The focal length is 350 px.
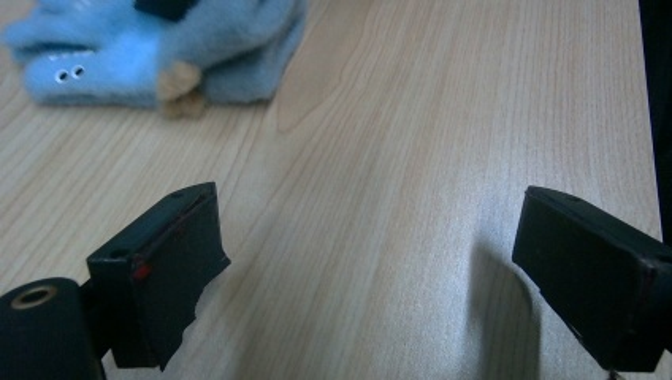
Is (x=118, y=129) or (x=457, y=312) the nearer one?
(x=457, y=312)

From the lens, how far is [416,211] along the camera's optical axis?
112 mm

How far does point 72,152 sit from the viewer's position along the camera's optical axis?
0.129 meters

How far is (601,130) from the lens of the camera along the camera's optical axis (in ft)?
0.410

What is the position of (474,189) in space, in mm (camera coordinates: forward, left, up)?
(115, -46, 0)

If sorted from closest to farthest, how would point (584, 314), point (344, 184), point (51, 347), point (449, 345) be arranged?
point (51, 347), point (584, 314), point (449, 345), point (344, 184)

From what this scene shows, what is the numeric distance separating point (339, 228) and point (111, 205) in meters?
0.079

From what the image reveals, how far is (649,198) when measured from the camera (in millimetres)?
112

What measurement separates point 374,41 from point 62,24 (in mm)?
130

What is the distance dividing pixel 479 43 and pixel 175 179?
13.7 centimetres

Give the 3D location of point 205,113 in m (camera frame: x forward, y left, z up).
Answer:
(0.136, 0.052, 0.031)

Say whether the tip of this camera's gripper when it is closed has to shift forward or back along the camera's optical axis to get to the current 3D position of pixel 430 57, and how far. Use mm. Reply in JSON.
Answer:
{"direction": "forward", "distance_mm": 33}

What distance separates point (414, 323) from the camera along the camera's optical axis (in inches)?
3.75

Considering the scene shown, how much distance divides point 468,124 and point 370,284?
7.1cm

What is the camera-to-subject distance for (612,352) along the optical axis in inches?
2.52

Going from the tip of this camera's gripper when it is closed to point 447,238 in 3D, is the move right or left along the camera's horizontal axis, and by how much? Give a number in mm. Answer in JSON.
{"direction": "right", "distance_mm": 25}

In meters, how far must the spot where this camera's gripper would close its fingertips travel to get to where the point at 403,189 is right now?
0.015

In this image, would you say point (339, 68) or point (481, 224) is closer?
point (481, 224)

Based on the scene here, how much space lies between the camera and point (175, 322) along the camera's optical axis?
0.071 m

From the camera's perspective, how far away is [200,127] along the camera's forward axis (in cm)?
13.3

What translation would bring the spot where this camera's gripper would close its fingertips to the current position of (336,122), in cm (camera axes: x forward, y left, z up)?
(1.7, 0.9, 3.3)

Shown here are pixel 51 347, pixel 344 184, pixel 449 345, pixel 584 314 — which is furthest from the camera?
pixel 344 184

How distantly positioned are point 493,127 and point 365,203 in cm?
5.8

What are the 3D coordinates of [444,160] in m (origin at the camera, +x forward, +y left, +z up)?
(0.121, -0.038, 0.010)

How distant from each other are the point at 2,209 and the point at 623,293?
0.177 m

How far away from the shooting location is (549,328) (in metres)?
0.093

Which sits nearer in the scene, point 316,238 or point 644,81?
point 316,238
